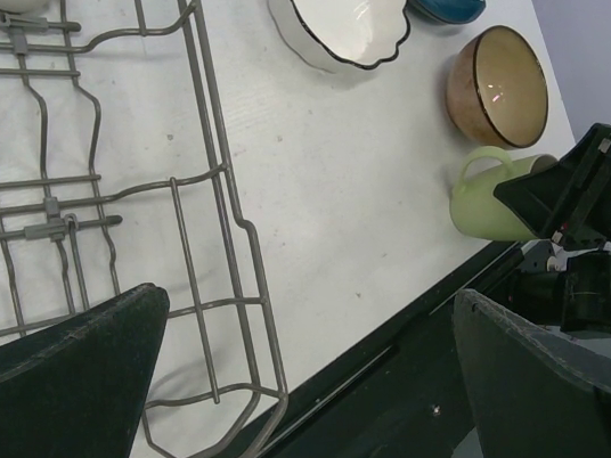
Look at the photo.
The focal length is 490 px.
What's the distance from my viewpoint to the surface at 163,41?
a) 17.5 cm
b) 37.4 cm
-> b
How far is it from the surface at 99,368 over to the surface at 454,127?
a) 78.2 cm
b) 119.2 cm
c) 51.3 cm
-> c
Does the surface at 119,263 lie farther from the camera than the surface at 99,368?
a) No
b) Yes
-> b
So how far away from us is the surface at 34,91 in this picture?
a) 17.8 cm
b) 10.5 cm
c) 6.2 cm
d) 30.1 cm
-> d
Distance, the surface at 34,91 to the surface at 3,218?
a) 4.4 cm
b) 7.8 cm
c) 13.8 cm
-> b
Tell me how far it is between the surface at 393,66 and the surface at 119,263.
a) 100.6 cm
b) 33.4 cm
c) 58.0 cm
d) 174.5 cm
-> b
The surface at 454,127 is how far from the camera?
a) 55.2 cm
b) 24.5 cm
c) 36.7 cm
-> a
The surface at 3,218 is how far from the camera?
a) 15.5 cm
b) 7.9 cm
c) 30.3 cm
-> c
